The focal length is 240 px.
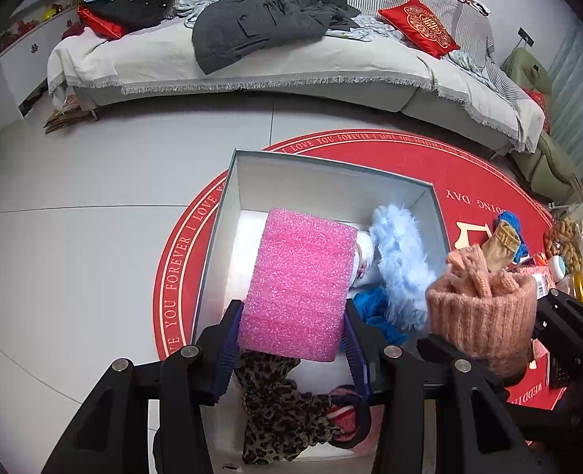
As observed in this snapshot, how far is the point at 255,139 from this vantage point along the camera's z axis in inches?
37.96

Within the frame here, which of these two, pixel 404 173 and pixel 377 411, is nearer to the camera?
pixel 377 411

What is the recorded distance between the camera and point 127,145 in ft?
2.922

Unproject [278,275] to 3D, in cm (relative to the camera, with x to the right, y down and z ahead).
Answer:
(-0.6, 1.7, 10.7)

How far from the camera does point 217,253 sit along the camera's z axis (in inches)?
7.26

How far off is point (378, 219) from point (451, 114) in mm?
1148

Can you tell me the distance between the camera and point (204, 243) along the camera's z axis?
0.865 feet

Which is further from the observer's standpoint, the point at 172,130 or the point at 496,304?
the point at 172,130

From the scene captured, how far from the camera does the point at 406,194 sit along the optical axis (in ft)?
0.771

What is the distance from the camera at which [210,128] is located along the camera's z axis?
3.201ft

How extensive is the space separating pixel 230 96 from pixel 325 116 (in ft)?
1.684

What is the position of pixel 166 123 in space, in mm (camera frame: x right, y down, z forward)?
(-604, -555, 972)

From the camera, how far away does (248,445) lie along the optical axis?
14.4 cm

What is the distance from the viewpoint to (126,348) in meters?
0.521

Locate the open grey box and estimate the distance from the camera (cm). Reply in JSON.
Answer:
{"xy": [227, 194], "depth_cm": 19.6}

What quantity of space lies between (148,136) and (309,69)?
2.536 feet

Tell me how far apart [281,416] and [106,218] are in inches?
35.82

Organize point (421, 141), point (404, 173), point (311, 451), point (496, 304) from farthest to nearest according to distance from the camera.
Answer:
point (421, 141), point (404, 173), point (311, 451), point (496, 304)
